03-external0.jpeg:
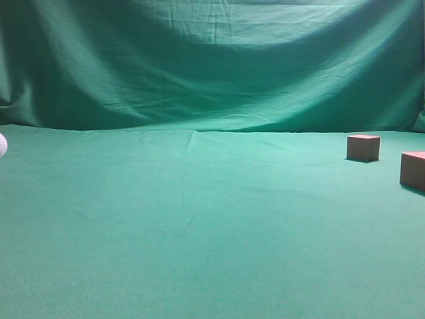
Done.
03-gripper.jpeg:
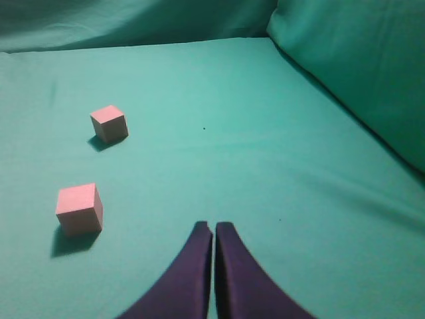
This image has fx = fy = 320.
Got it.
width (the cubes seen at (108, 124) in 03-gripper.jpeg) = 4 centimeters.
